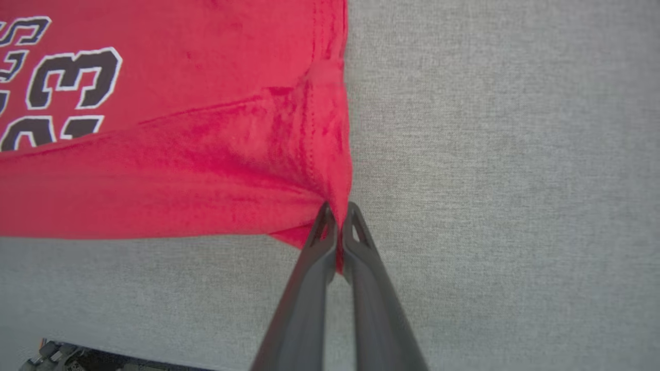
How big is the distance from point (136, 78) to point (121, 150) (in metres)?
0.046

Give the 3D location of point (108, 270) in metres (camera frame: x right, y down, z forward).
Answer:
(-0.149, 0.059, 0.165)

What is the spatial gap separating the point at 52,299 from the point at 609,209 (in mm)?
369

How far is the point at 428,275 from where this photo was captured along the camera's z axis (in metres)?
0.144

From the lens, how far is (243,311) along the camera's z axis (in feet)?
0.515

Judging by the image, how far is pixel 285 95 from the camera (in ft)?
0.484

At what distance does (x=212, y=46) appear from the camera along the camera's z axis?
151 mm

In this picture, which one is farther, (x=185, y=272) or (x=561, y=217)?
(x=185, y=272)

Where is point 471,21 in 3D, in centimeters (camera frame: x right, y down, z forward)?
(8.4, -9.6, 14.6)

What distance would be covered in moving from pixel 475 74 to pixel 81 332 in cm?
31.5

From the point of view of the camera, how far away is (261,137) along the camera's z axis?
14.2 cm

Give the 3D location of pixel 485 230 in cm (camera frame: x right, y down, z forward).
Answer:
(8.8, 2.7, 14.1)

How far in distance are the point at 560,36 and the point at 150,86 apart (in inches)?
9.77

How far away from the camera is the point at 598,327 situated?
13.6 cm

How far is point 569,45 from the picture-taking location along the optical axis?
14.1 cm

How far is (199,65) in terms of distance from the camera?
0.152 m

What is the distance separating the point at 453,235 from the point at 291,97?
0.121 metres

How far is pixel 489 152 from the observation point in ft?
0.464

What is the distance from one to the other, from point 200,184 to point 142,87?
2.81 inches
